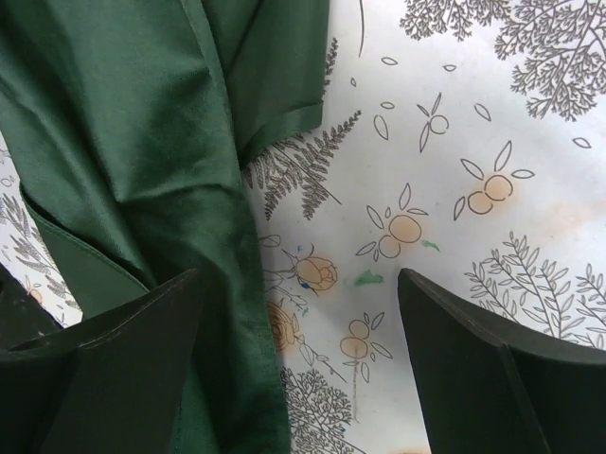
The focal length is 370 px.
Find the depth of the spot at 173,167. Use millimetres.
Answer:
Approx. 164 mm.
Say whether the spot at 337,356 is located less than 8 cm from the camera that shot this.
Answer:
No.
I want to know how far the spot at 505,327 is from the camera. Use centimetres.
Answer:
Approx. 8.7 cm.
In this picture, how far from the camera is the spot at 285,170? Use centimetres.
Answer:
Approx. 16.0 cm.
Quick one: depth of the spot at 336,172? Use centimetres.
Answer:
Approx. 15.3 cm.
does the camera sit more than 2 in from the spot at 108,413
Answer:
Yes.
